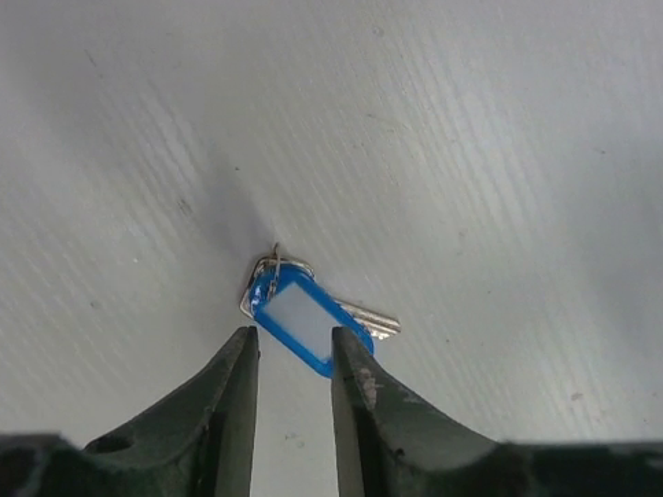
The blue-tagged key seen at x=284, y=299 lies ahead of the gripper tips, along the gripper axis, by 2.0 cm.
